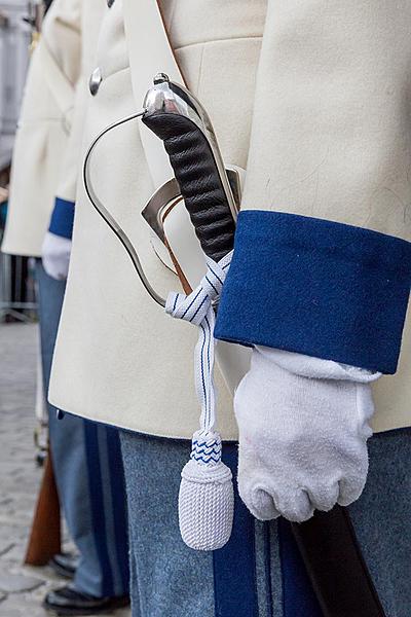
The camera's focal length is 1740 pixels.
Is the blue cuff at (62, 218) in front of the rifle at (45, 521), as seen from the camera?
Yep
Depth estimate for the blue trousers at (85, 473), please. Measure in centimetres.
It's about 418.8 cm away.
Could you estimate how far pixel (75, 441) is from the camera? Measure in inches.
I'd say 166.1 in.
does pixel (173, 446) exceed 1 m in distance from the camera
Yep
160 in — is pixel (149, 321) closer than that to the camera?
Yep
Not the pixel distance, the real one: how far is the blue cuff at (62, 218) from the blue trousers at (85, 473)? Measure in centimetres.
About 78.7 cm, straight-line.
